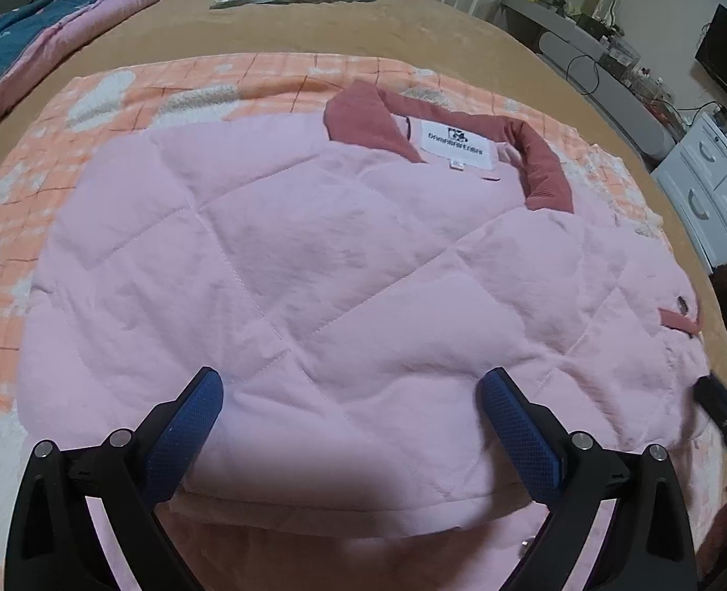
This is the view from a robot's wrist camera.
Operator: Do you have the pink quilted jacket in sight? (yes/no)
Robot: yes
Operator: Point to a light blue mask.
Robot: I can't spot any light blue mask.
